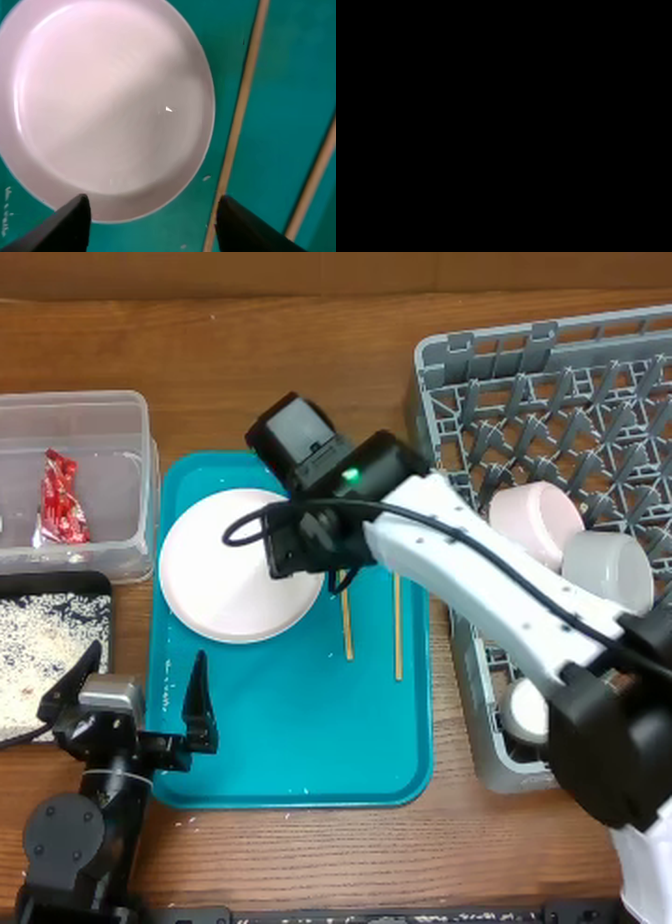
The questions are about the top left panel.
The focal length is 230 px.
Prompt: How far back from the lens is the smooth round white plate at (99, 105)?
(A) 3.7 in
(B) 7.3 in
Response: (B)

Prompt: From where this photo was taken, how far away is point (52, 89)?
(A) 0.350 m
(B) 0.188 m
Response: (B)

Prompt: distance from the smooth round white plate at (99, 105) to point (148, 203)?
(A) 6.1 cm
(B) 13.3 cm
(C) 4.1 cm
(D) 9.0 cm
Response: (D)

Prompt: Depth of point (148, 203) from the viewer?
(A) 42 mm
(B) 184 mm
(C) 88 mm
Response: (B)

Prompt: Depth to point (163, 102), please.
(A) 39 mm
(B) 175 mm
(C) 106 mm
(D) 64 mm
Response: (B)

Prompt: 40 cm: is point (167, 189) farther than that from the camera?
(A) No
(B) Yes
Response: (A)

